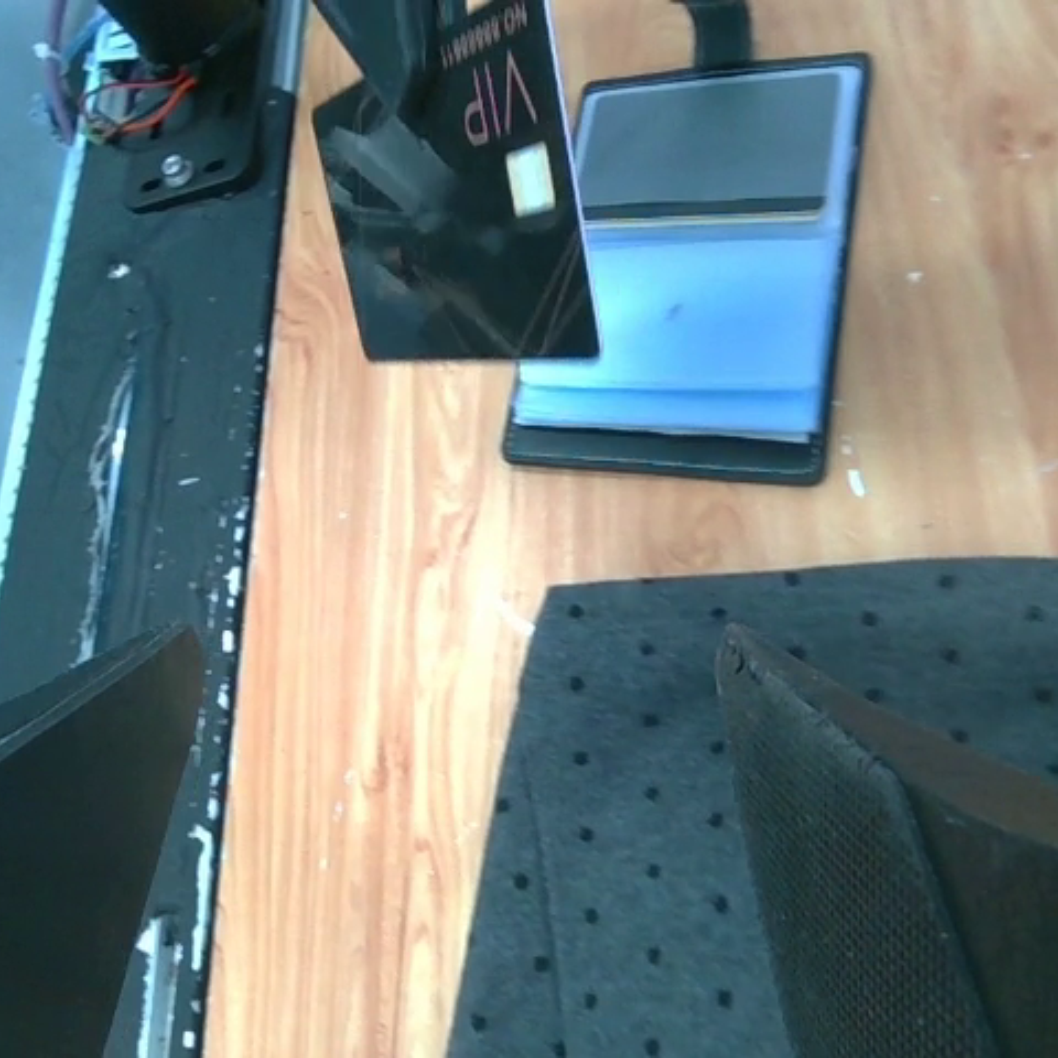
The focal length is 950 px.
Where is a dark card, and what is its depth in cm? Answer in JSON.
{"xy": [450, 192], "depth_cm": 16.8}
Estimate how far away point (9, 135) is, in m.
0.50
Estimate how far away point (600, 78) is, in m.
0.37
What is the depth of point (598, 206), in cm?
33.4
